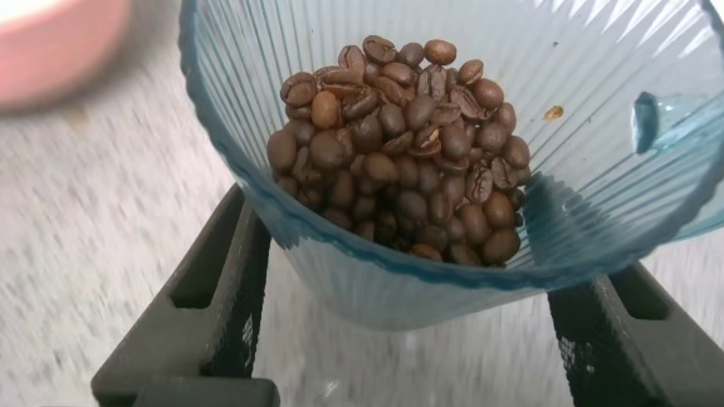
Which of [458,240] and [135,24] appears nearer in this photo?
[458,240]

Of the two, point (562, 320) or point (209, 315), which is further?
point (562, 320)

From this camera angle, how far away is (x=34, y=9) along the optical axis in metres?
0.155

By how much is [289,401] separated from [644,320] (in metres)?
0.140

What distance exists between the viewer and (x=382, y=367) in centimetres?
18.4

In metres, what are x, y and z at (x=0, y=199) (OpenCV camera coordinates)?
(-0.169, -0.002, 0.191)

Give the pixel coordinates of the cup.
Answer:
(471, 264)

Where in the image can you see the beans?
(402, 138)

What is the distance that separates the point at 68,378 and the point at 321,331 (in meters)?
0.101

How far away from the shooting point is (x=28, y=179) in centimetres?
19.8

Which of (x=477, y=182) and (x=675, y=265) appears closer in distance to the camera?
(x=477, y=182)

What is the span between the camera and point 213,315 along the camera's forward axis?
0.256 ft

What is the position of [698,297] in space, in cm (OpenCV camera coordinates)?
(19.6, 5.4, 23.2)

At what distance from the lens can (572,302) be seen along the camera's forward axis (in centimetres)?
9.6

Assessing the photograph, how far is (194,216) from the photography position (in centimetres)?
20.4

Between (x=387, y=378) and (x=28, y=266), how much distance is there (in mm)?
166

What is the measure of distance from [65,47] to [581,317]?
0.218 meters

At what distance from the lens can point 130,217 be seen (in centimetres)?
19.8

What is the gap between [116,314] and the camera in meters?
0.176
